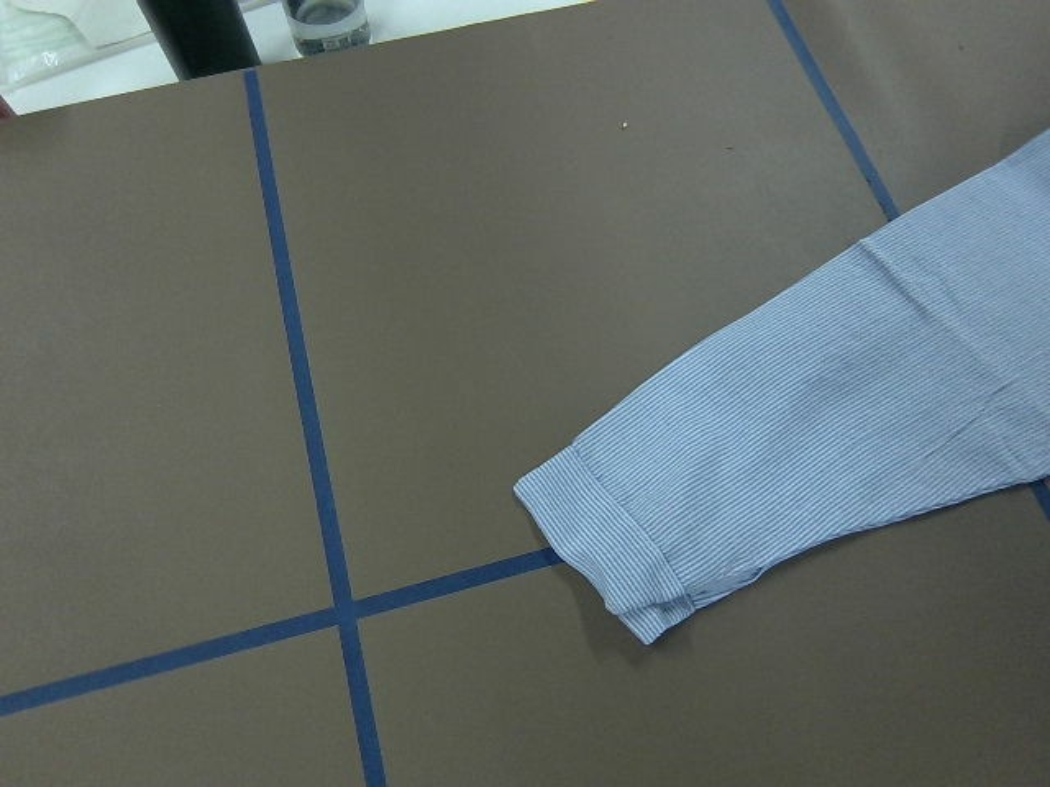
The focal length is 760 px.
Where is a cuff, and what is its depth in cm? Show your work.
Position in the image: (596, 536)
Endpoints: (537, 467), (672, 624)
Size in the image = sqrt((672 - 537)^2 + (624 - 467)^2) = 207 px
Physical size: about 11.2 cm
Depth = focal length * physical size / size in the image = 760 * 11.2 / 207 = 41.1 cm
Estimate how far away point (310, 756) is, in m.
0.385
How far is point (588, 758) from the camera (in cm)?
38.6
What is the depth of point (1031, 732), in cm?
39.1
